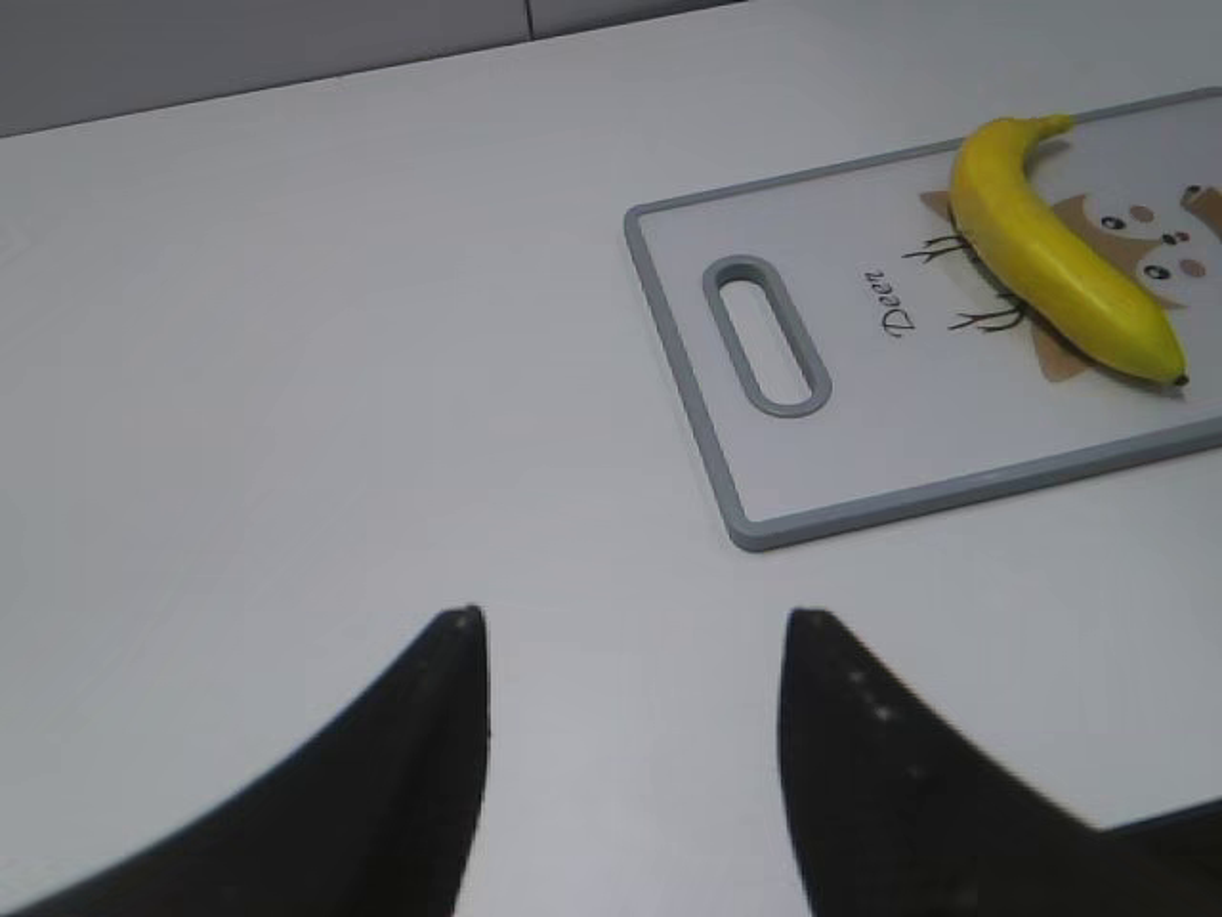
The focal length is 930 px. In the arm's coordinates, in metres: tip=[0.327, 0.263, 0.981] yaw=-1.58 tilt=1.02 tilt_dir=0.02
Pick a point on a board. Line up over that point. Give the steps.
Board: pixel (841, 461)
Going straight down, the gripper lands: below the image
Offset right in the image: about 0.084 m
Offset up in the image: about 0.190 m
Image right, in the arm's axes = (cos(yaw), sin(yaw)) = (cos(-1.58), sin(-1.58)) = (-0.009, -1.000)
Image up, in the arm's axes = (-sin(yaw), cos(yaw)) = (1.000, -0.009)
Move = offset right * image right + offset up * image up = 0.084 * (-0.009, -1.000) + 0.190 * (1.000, -0.009) = (0.189, -0.086) m
New position = tip + move = (0.327, 0.263) + (0.189, -0.086) = (0.516, 0.177) m
Distance to move = sqrt(0.189^2 + (-0.086)^2) = 0.208 m
Already lined up (within 0.02 m)? 0.208 >= 0.02, so no
